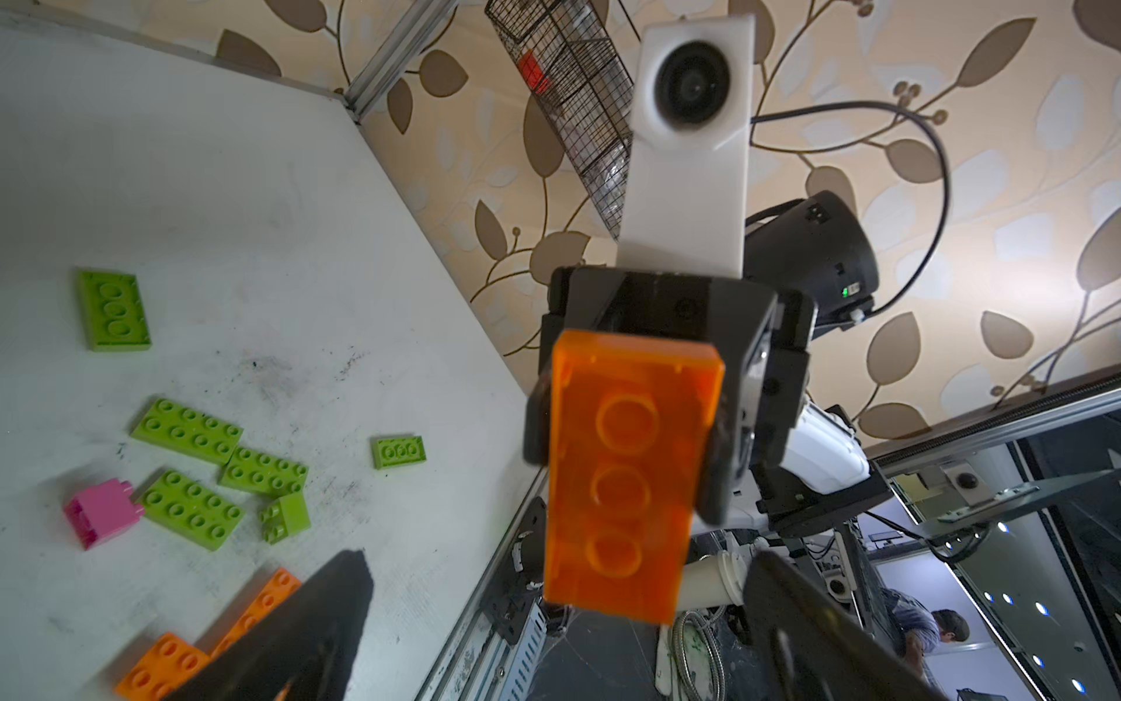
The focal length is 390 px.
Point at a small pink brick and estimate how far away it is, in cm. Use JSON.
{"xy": [103, 514], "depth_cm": 24.9}
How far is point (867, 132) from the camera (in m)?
0.571
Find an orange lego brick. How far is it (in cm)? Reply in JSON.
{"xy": [625, 519], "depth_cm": 8.3}
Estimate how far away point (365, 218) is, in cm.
60.8
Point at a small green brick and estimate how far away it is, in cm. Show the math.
Pixel: (114, 325)
Opposite edges: (109, 272), (120, 350)
Size in the image = sqrt((120 - 109)^2 + (350 - 272)^2) = 79 px
Physical size ≈ 6.3 cm
Distance = focal length * physical size / size in the image = 390 * 6.3 / 79 = 31.1 cm
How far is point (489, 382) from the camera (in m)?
0.681
